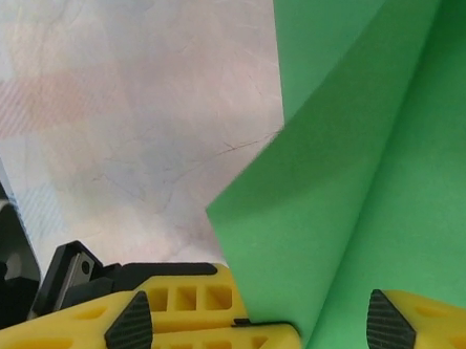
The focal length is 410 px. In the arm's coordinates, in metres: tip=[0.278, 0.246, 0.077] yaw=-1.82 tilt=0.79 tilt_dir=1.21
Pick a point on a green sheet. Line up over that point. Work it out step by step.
Green sheet: pixel (426, 170)
Going straight down, the gripper lands at: (400, 208)
Gap right in the picture: about 0.006 m
Gap up in the picture: about 0.016 m
Picture right, in the arm's axes = (cos(yaw), sin(yaw)) = (cos(-1.82), sin(-1.82)) = (-0.247, -0.969)
Picture up, in the arm's axes = (-sin(yaw), cos(yaw)) = (0.969, -0.247)
Move = gap right * picture right + gap up * picture up = 0.006 * (-0.247, -0.969) + 0.016 * (0.969, -0.247) = (0.014, -0.010) m
Goal = tip + move = (0.278, 0.246) + (0.014, -0.010) = (0.292, 0.236) m
Distance to move = sqrt(0.014^2 + (-0.010)^2) = 0.017 m
Already lined up (within 0.02 m)? 0.017 < 0.02, so yes
